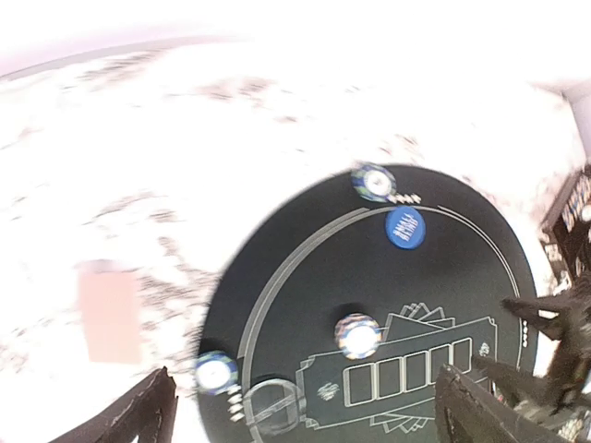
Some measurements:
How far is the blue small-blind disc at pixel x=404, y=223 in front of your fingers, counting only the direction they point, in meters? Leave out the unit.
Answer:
0.247
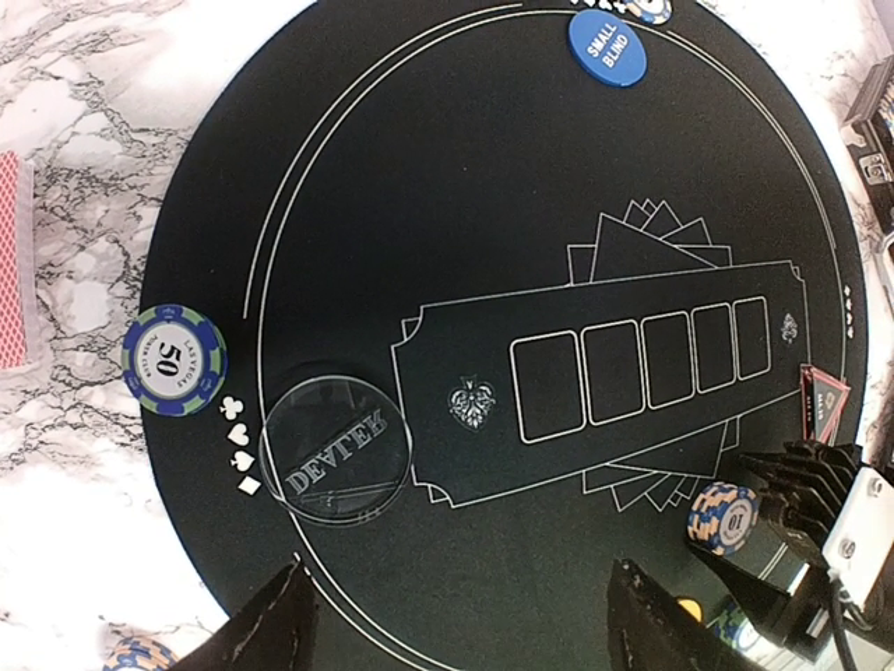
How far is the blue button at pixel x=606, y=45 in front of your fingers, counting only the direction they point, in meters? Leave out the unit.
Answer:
0.193
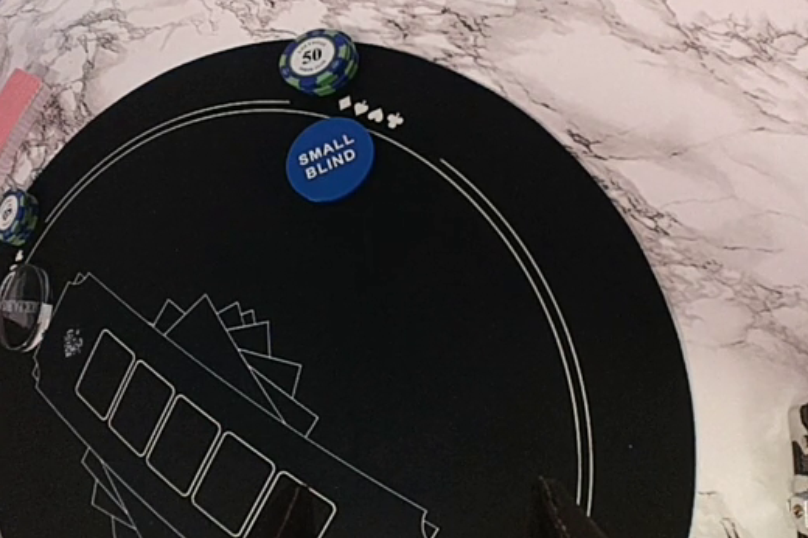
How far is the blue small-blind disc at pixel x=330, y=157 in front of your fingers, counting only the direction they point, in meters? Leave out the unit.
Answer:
0.205
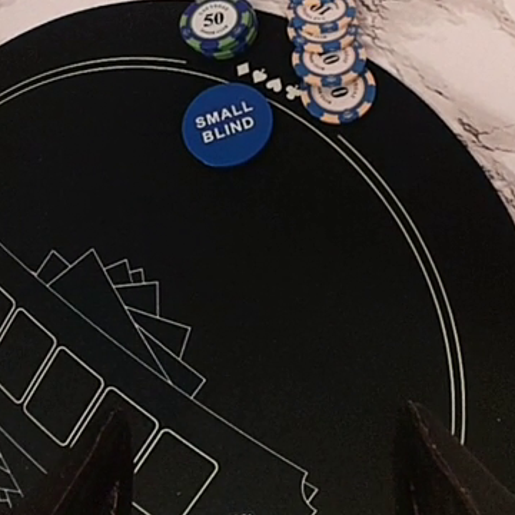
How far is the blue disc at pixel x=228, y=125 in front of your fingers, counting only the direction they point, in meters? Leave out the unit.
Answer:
0.185
